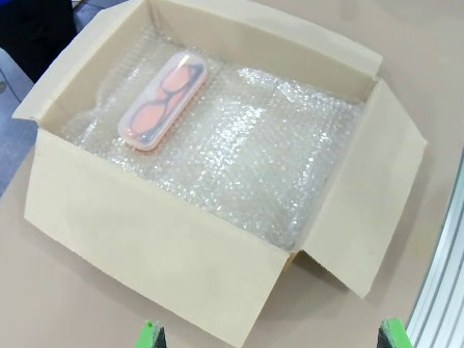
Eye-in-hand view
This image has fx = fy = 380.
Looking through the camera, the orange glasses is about 48.4 centimeters away.
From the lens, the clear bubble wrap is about 49.8 centimeters away.
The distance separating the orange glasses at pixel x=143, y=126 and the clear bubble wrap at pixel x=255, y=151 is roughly 15.7 centimeters.
